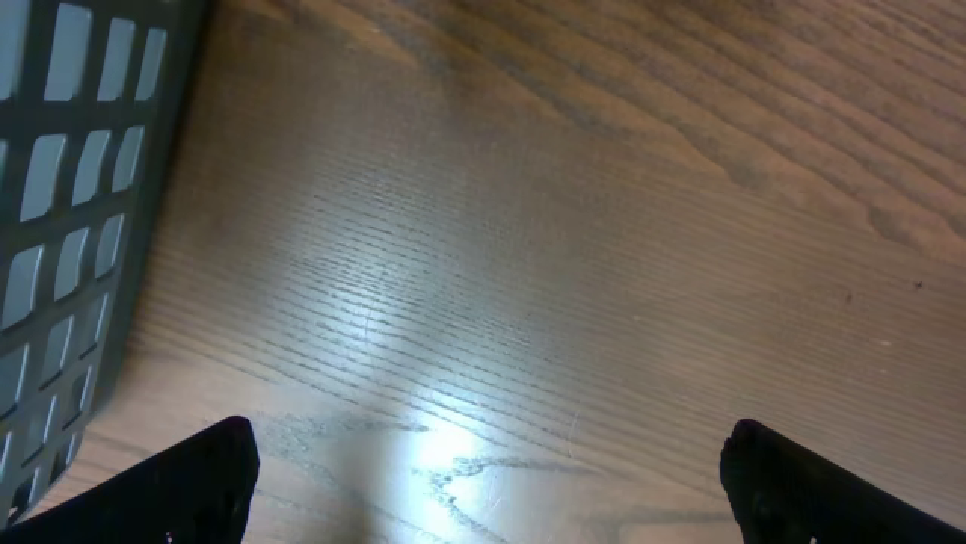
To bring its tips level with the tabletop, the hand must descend 6 inches.
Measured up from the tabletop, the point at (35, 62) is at 4 inches.
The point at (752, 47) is 0 inches above the tabletop.
